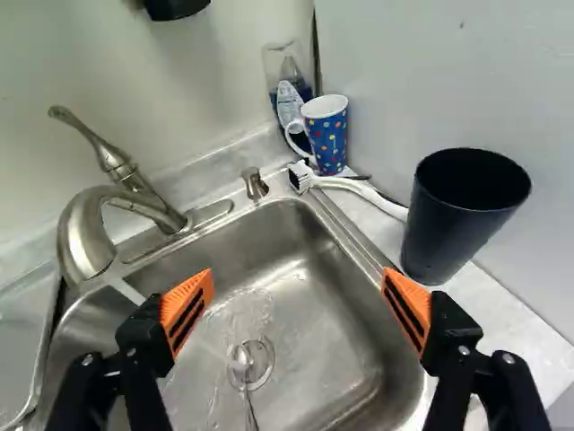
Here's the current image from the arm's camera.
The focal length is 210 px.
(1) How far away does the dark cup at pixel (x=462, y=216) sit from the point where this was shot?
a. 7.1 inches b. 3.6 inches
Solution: a
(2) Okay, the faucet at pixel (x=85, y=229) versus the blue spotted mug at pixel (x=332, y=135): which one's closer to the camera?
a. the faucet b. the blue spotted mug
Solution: a
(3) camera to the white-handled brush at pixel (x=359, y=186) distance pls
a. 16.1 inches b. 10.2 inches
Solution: a
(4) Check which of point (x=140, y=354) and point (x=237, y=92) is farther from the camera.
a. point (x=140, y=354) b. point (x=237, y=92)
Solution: b
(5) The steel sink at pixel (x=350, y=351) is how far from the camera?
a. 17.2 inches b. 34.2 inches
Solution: a
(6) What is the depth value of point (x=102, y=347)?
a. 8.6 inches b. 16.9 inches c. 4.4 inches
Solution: b
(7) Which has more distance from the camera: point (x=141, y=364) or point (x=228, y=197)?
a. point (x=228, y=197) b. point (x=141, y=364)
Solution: a
